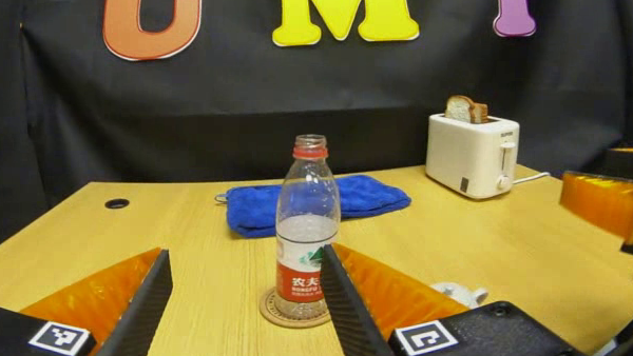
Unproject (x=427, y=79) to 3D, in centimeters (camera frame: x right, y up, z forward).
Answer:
(25.7, 23.6, 70.0)

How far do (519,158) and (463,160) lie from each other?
1.106ft

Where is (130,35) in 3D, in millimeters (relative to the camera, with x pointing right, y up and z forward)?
(-415, 357, 610)

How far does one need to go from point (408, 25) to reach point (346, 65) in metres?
0.184

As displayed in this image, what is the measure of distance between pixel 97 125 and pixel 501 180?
2.890ft

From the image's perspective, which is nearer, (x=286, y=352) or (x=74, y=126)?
(x=286, y=352)

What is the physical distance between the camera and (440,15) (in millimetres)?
659

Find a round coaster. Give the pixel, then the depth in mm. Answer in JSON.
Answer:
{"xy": [279, 318], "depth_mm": 323}

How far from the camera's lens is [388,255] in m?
0.451

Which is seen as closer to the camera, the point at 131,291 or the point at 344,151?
the point at 131,291

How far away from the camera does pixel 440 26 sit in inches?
26.21

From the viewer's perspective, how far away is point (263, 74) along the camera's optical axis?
2.171 feet

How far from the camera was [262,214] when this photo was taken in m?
0.532

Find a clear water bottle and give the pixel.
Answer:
[305, 224]

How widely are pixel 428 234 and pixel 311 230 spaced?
0.282 m

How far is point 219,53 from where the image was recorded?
643mm

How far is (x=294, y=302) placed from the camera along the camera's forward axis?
1.033ft

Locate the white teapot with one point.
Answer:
(457, 294)

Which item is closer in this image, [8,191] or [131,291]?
[131,291]

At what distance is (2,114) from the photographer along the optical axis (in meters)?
0.516
